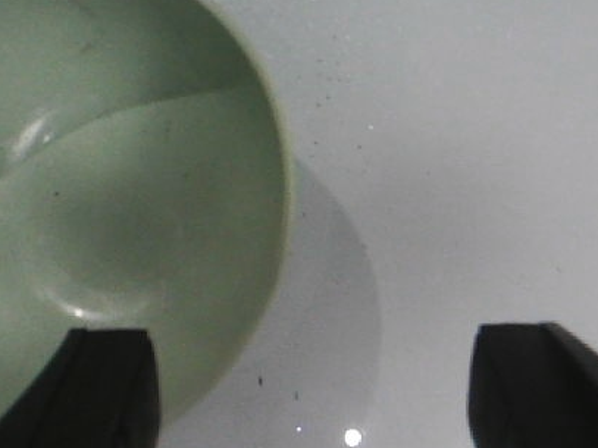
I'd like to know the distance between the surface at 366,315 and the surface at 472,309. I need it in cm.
about 3.4 cm

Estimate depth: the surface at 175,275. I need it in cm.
about 24.5 cm

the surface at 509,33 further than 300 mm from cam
nope

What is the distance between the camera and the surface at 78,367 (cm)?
about 9.7 cm

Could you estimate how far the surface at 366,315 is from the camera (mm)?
about 237 mm

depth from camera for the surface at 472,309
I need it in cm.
about 23.3 cm

